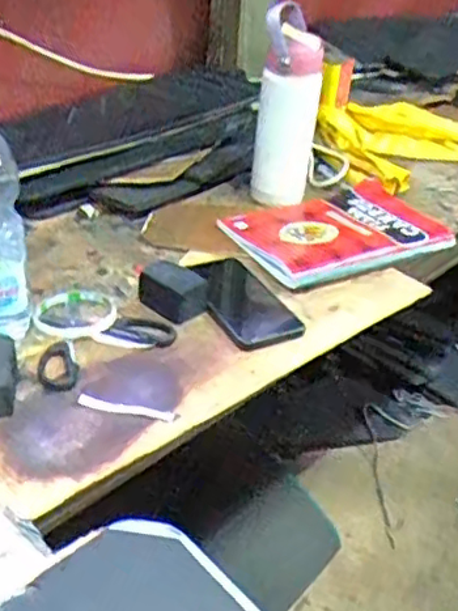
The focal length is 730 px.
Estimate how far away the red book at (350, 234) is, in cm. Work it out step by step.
Edge pixels: (217, 221), (454, 243)
Physical size ~ 30.3 cm
Apparent size = sqrt((454 - 217)**2 + (243 - 221)**2) = 238 px
Depth = focal length * physical size / apparent size = 730 * 30.3 / 238 = 92.9 cm
